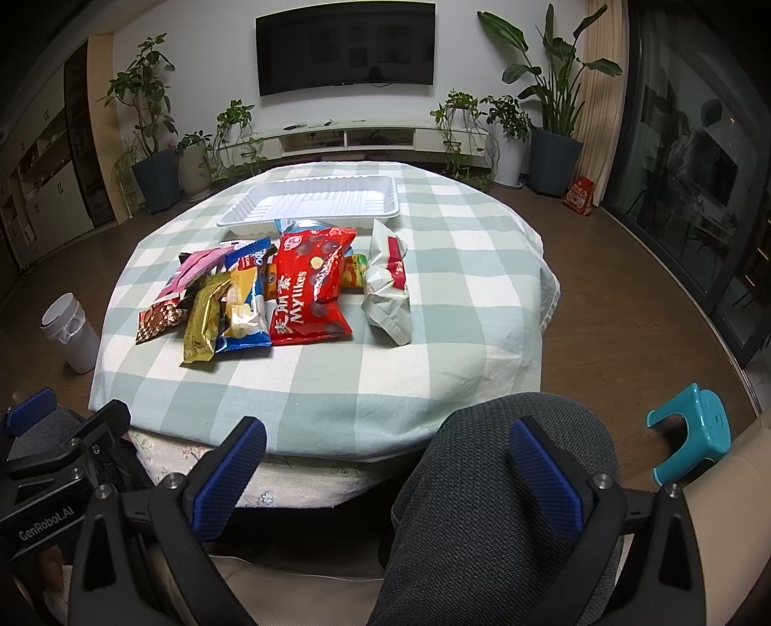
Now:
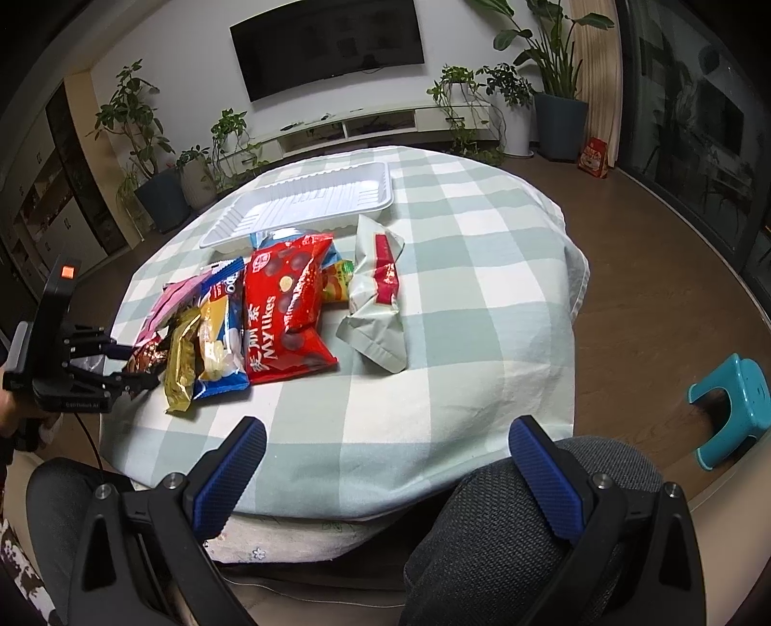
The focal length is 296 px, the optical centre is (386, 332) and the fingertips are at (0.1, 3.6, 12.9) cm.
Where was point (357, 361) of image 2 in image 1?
[368, 334]
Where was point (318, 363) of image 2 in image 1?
[337, 331]
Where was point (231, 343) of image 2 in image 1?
[257, 307]
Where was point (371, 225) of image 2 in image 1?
[384, 229]
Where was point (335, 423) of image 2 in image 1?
[351, 379]
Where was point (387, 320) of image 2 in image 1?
[400, 301]
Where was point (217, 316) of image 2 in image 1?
[245, 283]
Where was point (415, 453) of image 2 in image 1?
[417, 406]
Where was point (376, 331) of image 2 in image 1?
[391, 308]
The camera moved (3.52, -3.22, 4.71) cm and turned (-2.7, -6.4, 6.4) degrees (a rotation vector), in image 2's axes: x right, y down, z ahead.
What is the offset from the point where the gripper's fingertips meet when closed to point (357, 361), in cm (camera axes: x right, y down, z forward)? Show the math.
Match in image 1: (368, 334)
Lens distortion: small
Without the rotation = (368, 334) rotated by (2.7, 6.4, -6.4) degrees = (401, 320)
Disparity in x = 401 − 357 = 44 px
Pixels from centre = 401 − 386 = 15 px
Depth = (focal length × move right − pixels from centre × move ahead) / disparity = (296 × 3.52 − 15 × 4.71) / 44 = (1041.92 − 70.65) / 44 = 971.27 / 44 = 22.1 cm
Right of the camera = (x − centre x) × depth / focal length = (357 − 386) × 22.1 / 296 = -2.2 cm
Down from the camera = (y − centre y) × depth / focal length = (361 − 332) × 22.1 / 296 = 2.2 cm
From the fingertips = (right, down, depth) − fingertips = (-2.2, 2.2, 22.1) − (0.1, 3.6, 12.9) = (-2.3, -1.4, 9.2) cm
Between the fingers? no
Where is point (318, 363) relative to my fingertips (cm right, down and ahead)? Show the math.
Match in image 1: (337, 331)
Lens distortion: small
Without the rotation = (337, 331) rotated by (2.7, 6.4, -6.4) degrees = (370, 321)
Disparity in x = 370 − 318 = 52 px
Pixels from centre = 370 − 386 = -16 px
Depth = (focal length × move right − pixels from centre × move ahead) / disparity = (296 × 3.52 − (-16) × 4.71) / 52 = (1041.92 − (-75.36)) / 52 = 1117.28 / 52 = 21.5 cm
Right of the camera ≈ -5.1 cm
Down from the camera ≈ 2.3 cm
From the fingertips = (right, down, depth) − fingertips = (-5.1, 2.3, 21.5) − (0.1, 3.6, 12.9) = (-5.2, -1.3, 8.6) cm
Between the fingers? no
